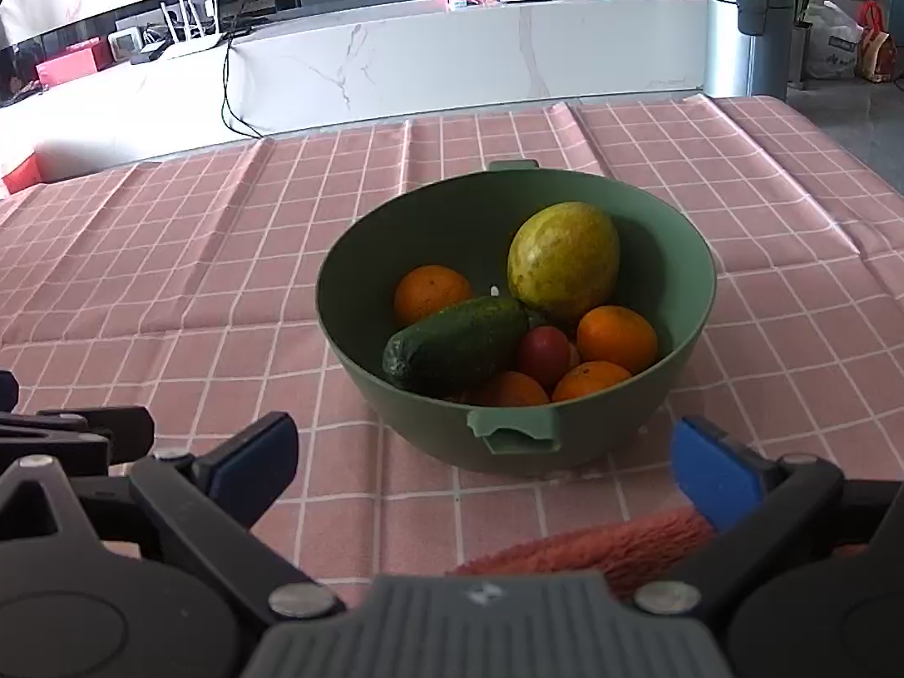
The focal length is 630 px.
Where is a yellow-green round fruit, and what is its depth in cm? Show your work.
Pixel: (564, 249)
Opposite edges: (509, 250), (618, 272)
Apparent size = √((618 - 509)² + (272 - 250)²) = 111 px
Actual size ≈ 6.0 cm
Depth = focal length × actual size / apparent size = 630 × 6.0 / 111 = 34.1 cm
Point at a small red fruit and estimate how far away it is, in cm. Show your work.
Pixel: (542, 355)
Opposite edges: (522, 339), (567, 370)
Apparent size = √((567 - 522)² + (370 - 339)²) = 55 px
Actual size ≈ 2.7 cm
Depth = focal length × actual size / apparent size = 630 × 2.7 / 55 = 30.9 cm
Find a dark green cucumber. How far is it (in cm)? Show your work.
Pixel: (456, 346)
Opposite edges: (441, 310), (474, 389)
Apparent size = √((474 - 441)² + (389 - 310)²) = 86 px
Actual size ≈ 3.6 cm
Depth = focal length × actual size / apparent size = 630 × 3.6 / 86 = 26.4 cm
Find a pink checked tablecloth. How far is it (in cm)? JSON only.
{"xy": [163, 278], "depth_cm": 46.2}
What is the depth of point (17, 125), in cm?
161.6
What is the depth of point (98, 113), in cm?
165.6
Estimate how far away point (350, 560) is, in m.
0.257
